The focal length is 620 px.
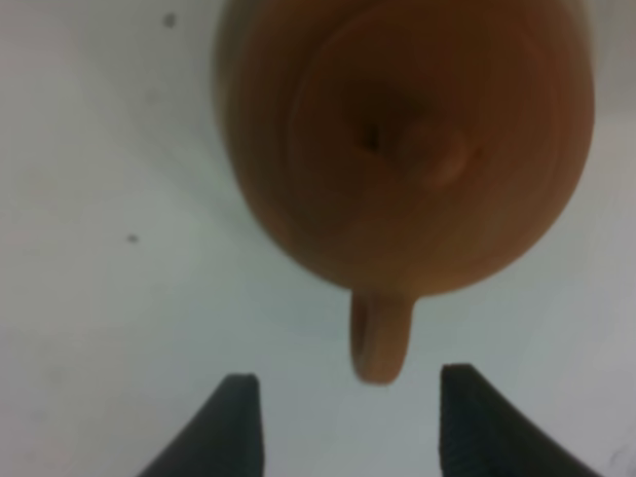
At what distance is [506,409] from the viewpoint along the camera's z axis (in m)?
0.095

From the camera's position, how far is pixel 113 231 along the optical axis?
210mm

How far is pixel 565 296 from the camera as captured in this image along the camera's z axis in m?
0.218

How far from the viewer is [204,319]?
0.221 metres

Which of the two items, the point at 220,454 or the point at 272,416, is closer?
the point at 220,454

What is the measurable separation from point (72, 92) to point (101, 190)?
32 mm

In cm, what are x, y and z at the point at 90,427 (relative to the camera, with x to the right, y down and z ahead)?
(-8.7, 7.2, 23.9)

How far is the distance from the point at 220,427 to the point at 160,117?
0.126m

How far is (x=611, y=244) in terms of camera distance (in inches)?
8.31

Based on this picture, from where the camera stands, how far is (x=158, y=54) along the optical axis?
19.1 cm

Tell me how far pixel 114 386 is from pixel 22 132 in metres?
0.096

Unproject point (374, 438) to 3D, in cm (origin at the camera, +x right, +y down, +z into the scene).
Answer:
(2.2, 7.7, 23.9)

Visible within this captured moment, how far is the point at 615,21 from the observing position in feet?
0.605

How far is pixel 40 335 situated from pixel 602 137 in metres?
0.203

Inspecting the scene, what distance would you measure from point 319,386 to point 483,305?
67 millimetres

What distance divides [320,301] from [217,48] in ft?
0.296

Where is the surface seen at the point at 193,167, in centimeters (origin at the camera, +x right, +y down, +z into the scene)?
(-4.0, -2.3, 20.2)

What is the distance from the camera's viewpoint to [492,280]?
0.216m

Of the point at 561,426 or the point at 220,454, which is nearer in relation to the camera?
the point at 220,454

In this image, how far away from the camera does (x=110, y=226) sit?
20.9cm
